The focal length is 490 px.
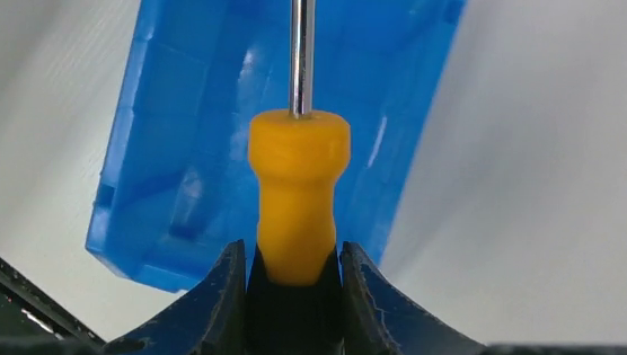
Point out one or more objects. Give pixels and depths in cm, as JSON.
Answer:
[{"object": "screwdriver", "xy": [299, 179], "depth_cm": 11.7}, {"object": "bin", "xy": [178, 95], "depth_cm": 30.6}]

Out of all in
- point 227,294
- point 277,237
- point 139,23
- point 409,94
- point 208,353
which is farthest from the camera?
point 409,94

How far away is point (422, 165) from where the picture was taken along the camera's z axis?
35.6 cm

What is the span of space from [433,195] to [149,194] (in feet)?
0.651

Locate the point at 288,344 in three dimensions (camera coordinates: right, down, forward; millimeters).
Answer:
(-7, 43, 125)

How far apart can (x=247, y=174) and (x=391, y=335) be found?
0.940 feet

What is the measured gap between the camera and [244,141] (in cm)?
35.4

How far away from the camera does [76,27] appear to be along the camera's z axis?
13.92 inches

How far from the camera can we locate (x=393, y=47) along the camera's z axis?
34.4cm

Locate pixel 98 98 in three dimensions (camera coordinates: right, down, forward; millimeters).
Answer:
(-159, -58, 359)

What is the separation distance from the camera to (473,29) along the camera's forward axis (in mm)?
345

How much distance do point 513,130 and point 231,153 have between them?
20.3 centimetres

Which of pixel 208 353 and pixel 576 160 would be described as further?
pixel 576 160

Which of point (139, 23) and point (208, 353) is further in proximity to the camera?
point (139, 23)

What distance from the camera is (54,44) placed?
356 mm

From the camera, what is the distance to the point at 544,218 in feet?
1.174

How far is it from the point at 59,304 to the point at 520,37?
0.401 meters

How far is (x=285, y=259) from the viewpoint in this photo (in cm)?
12.2
